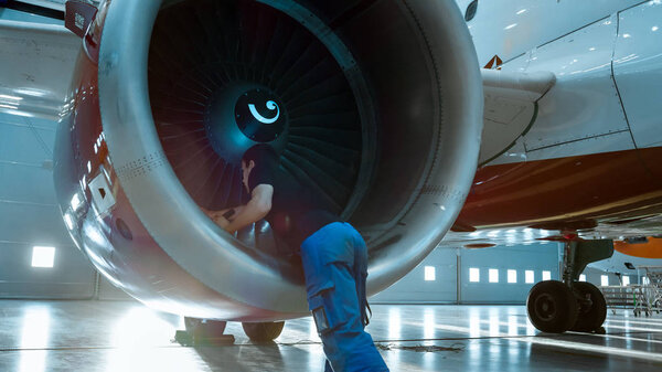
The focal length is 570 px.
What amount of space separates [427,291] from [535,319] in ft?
42.1

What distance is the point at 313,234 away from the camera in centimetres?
195

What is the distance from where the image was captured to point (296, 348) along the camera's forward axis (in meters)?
4.80

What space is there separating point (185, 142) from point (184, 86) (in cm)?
22

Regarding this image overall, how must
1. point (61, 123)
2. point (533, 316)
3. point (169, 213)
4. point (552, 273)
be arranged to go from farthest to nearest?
point (552, 273) > point (533, 316) > point (61, 123) > point (169, 213)

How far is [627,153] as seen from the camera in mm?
3199

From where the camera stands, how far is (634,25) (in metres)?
3.18

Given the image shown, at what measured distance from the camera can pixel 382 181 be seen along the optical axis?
2.36 metres

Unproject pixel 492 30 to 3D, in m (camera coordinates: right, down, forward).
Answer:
(1.24, -1.19, 4.40)

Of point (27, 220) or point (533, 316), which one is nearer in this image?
point (533, 316)

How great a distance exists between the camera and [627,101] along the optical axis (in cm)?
309

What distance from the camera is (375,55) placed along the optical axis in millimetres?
2398

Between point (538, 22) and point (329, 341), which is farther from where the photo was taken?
point (538, 22)

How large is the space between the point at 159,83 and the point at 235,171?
1.45 feet

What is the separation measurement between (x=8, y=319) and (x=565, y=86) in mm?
6778

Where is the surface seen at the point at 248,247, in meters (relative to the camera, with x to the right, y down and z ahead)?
(-0.23, 0.18, 1.63)

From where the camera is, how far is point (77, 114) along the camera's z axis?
1.65 meters

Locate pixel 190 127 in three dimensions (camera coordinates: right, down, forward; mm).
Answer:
(-545, -226, 2221)

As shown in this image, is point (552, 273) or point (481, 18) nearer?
point (481, 18)

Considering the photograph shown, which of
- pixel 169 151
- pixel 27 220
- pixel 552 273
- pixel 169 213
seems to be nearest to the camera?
pixel 169 213

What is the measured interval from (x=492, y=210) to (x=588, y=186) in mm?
858

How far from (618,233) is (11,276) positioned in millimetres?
12499

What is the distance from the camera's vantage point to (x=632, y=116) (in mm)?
3096
